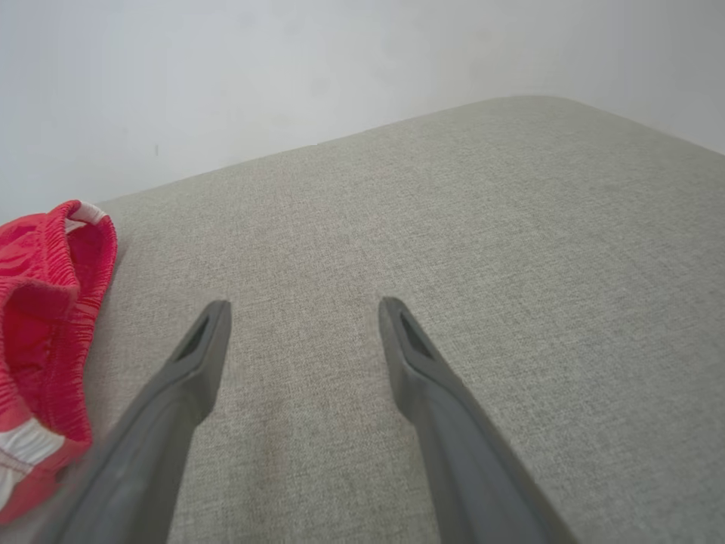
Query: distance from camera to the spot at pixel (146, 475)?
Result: approx. 55 millimetres
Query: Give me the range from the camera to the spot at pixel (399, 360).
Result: approx. 91 millimetres
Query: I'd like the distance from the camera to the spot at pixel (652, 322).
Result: approx. 161 millimetres
